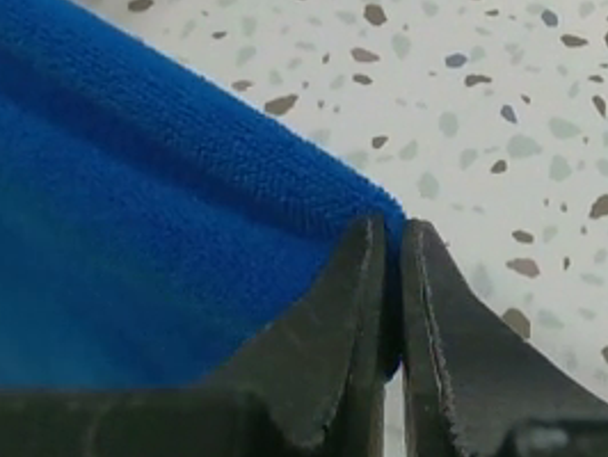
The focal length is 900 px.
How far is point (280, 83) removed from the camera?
2.071ft

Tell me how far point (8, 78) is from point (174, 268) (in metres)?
0.05

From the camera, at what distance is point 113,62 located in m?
0.16

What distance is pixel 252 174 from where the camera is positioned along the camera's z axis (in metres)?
0.15

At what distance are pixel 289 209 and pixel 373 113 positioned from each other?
0.47 m

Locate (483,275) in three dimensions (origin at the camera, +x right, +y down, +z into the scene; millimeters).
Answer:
(112, 29, 559)

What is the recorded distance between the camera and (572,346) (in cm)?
53.6

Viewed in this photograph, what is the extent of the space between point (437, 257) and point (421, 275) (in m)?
0.01

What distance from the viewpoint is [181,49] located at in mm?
649

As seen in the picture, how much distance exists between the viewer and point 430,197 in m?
0.58

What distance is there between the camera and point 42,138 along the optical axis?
0.18 metres

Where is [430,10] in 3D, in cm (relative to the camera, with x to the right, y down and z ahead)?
(9.4, -16.2, 65.1)

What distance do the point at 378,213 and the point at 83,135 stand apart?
59mm

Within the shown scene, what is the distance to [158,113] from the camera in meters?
0.15

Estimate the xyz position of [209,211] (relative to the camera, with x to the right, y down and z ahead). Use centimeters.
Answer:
(-1.6, -0.3, 16.0)

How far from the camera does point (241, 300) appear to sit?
0.17 m

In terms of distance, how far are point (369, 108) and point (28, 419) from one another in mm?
591
